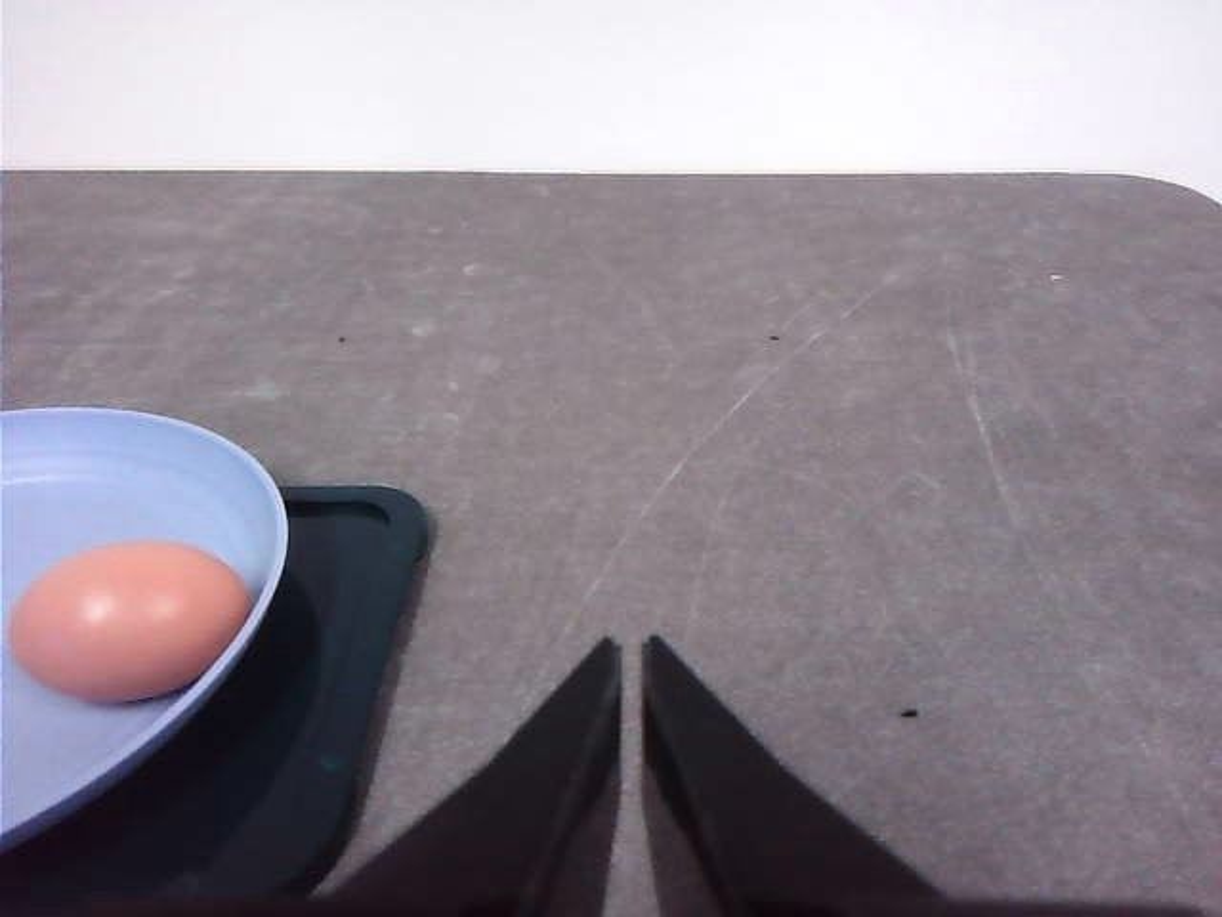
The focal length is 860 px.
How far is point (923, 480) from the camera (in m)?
0.357
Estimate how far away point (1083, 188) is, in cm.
68.0
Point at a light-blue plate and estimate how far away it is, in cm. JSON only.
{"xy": [90, 476], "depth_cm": 32.2}
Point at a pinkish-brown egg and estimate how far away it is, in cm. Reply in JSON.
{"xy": [125, 621], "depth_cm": 23.2}
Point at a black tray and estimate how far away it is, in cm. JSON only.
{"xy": [239, 810], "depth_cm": 22.5}
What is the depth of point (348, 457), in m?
0.363
